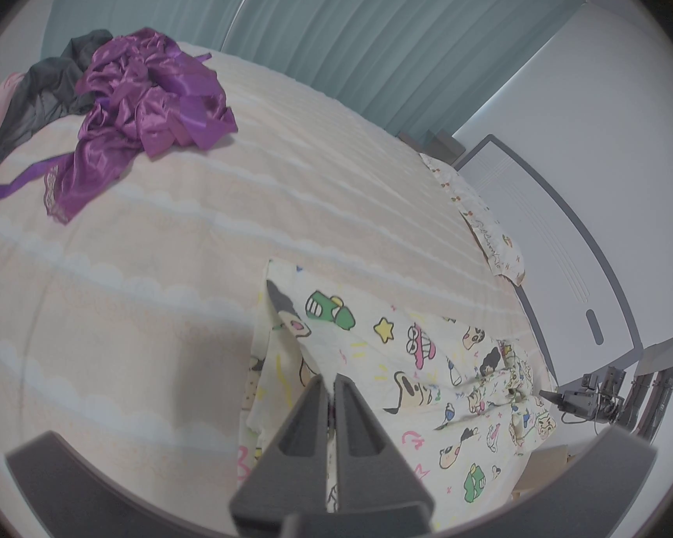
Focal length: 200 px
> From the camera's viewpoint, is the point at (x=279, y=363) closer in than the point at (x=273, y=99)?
Yep.
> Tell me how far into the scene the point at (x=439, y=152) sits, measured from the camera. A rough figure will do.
About 1293 mm.
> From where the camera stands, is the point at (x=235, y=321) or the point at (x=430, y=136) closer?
the point at (x=235, y=321)
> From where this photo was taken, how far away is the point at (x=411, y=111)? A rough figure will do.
Estimated at 1204 mm.
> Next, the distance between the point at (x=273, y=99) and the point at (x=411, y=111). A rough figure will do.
That's roughly 1301 mm.
